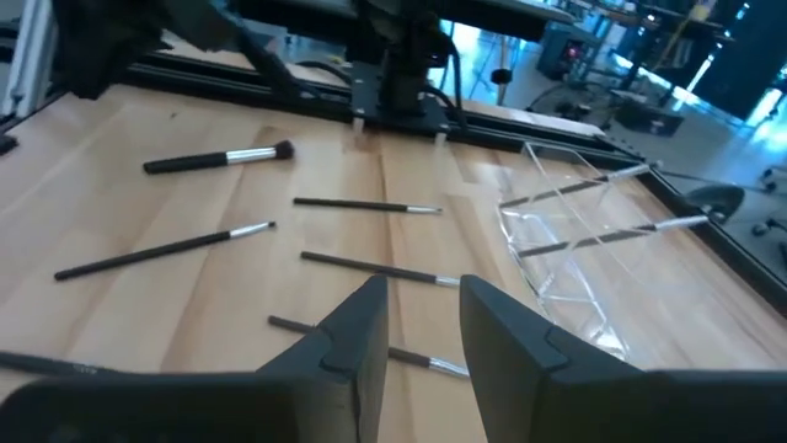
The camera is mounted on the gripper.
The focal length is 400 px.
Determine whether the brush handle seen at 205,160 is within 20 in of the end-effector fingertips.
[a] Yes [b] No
a
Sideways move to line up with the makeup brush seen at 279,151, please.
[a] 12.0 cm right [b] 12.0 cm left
b
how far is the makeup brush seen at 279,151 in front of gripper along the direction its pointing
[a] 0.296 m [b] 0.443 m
a
